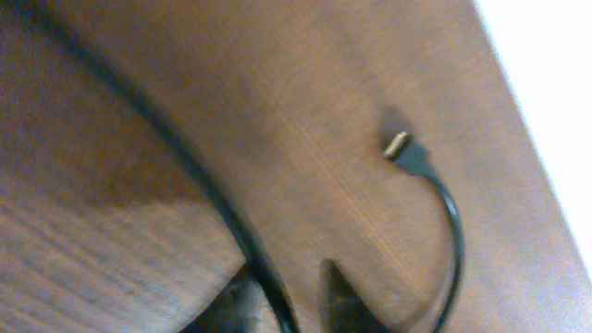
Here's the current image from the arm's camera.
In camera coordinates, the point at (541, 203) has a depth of 24.1 cm.
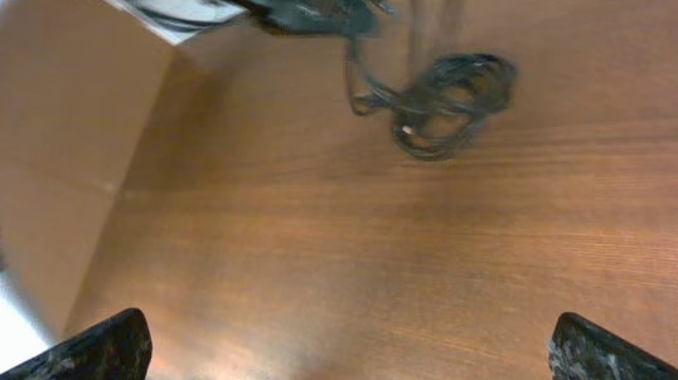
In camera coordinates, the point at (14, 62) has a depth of 83.4 cm.
